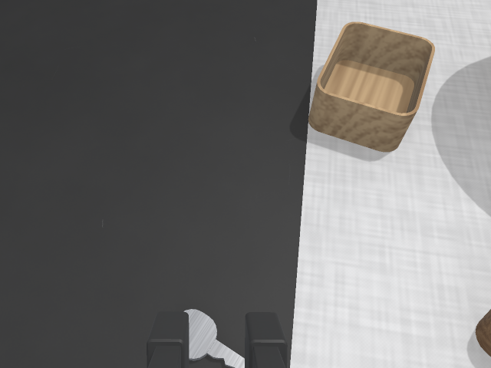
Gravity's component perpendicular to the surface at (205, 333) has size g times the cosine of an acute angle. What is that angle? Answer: ~0 degrees
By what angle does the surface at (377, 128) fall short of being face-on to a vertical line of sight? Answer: ~90 degrees
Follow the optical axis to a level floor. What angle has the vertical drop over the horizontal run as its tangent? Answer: ~55 degrees
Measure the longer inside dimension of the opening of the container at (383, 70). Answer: ~6.6 cm
